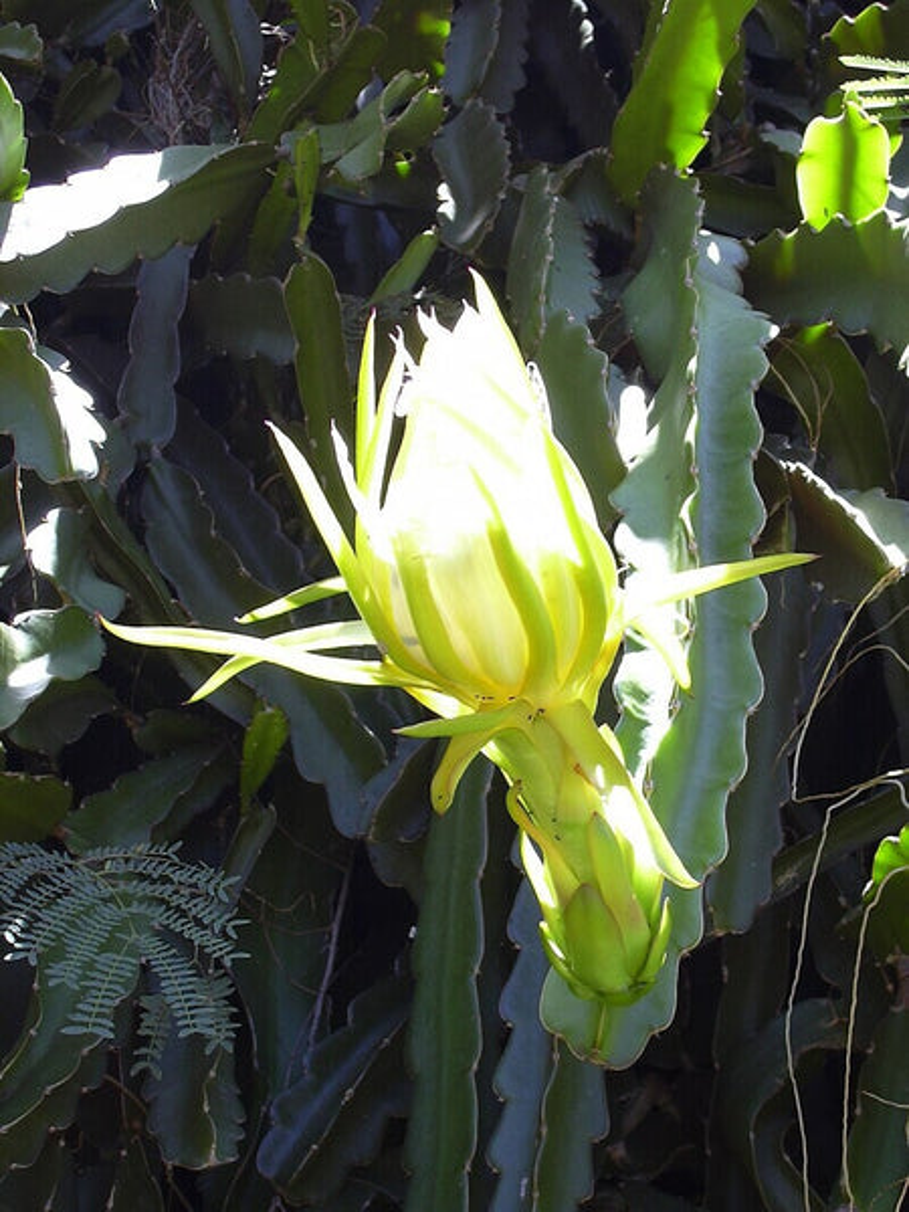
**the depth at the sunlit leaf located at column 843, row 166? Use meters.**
It's roughly 1.047 m from the lens.

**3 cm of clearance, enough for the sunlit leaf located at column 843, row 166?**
nope

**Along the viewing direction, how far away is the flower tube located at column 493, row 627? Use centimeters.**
Depth: 69.5 cm.

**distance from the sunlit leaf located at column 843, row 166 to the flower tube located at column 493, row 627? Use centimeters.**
45.0 cm or so.

